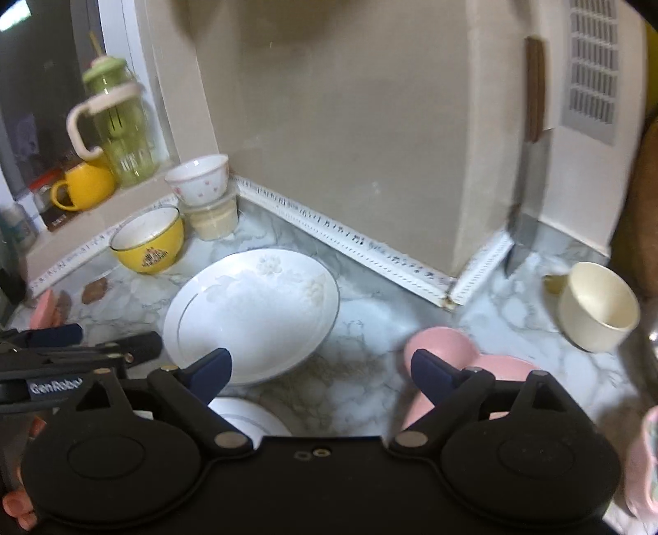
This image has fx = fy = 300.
Which is nearest the camera out of the smaller white plate and point (180, 252)?
Answer: smaller white plate
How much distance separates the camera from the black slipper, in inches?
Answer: not found
